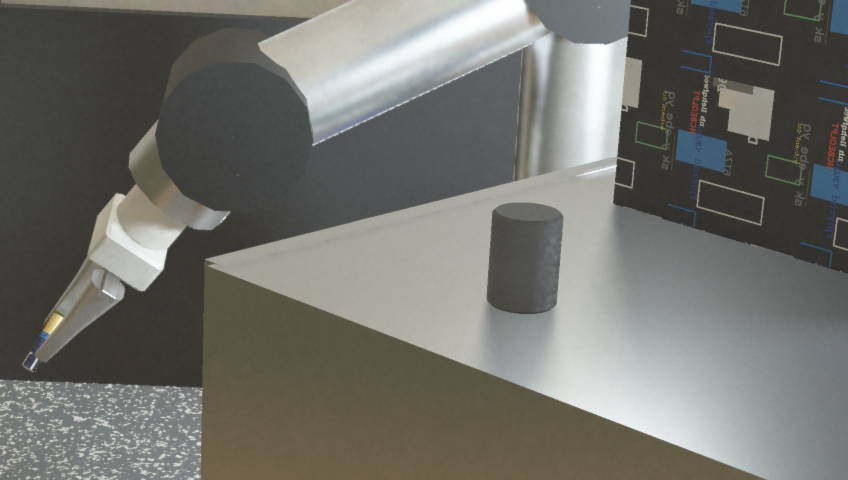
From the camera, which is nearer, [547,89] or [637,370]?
[637,370]

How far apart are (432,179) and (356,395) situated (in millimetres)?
1149

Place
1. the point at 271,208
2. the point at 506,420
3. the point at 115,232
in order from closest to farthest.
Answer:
1. the point at 506,420
2. the point at 115,232
3. the point at 271,208

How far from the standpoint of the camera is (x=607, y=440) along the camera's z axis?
58.4cm

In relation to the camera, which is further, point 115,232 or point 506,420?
point 115,232

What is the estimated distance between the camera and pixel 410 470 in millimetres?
649

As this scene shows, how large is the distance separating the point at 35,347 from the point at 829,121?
2.479ft

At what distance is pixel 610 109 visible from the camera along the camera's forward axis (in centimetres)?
128.6

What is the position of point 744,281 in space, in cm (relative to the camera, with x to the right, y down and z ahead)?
(12.4, 1.6, 72.2)

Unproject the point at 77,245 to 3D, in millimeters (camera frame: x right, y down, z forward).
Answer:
(-338, 5, 1813)

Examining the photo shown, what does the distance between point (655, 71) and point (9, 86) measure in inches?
43.21

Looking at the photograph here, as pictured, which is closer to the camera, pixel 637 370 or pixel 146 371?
pixel 637 370

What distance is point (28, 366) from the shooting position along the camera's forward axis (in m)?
1.329

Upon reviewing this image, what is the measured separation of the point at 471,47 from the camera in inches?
48.91

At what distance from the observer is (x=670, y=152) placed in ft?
2.583

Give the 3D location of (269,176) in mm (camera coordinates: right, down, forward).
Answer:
(-100, -41, 1206)

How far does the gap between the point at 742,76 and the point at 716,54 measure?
0.050ft

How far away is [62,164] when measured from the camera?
1.788 meters

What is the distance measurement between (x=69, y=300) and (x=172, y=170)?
0.635ft

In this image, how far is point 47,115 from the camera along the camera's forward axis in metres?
1.773

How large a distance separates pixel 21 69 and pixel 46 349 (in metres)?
0.520

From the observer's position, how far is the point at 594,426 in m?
0.587

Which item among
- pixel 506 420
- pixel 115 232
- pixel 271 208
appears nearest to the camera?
pixel 506 420
